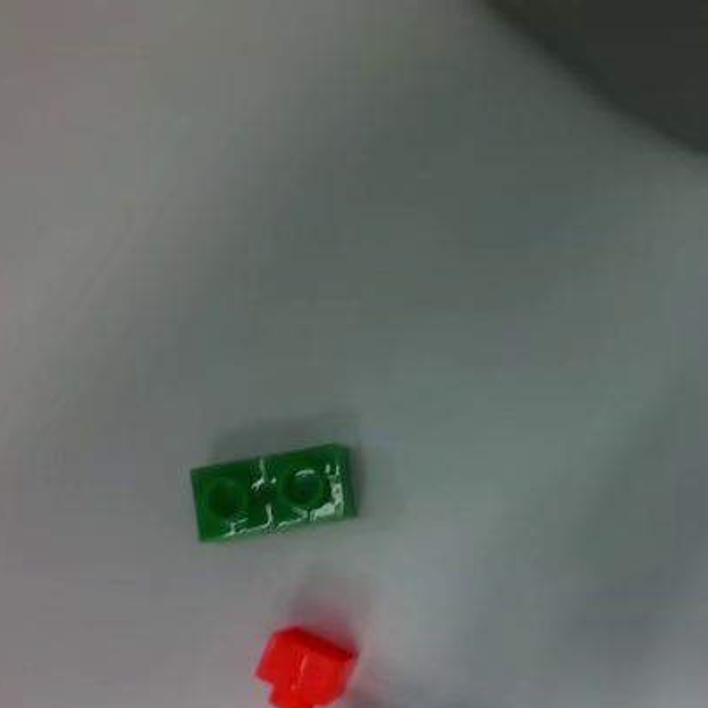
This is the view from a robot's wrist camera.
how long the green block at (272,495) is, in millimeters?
33 mm.
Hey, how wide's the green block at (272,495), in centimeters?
1.5 cm.
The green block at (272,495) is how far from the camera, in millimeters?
217 mm.
